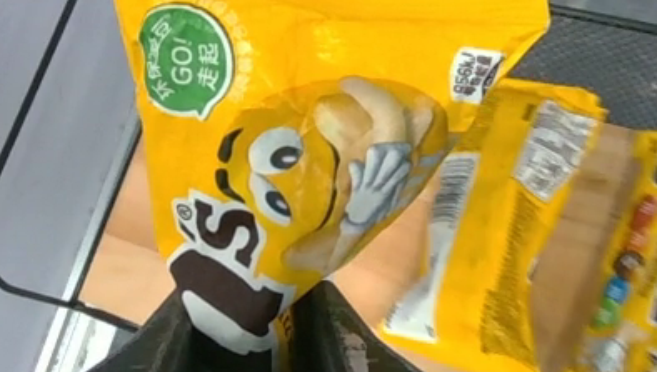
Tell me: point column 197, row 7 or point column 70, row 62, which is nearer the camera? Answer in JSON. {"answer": "point column 197, row 7"}
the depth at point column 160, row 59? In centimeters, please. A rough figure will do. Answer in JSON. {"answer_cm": 10}
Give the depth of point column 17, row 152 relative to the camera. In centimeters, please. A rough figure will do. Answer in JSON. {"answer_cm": 49}
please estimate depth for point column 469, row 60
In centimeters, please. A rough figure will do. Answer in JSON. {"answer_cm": 11}
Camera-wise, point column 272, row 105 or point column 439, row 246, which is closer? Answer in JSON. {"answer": "point column 272, row 105"}
